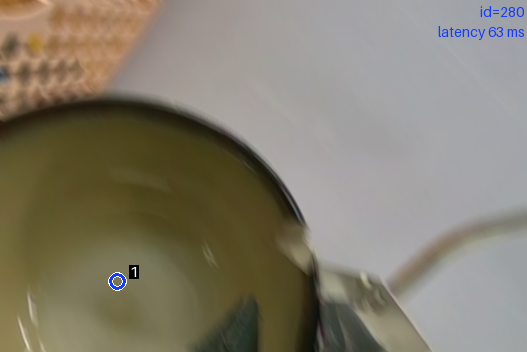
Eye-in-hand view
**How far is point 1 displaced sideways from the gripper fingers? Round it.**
6 cm left

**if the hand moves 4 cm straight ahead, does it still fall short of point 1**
No

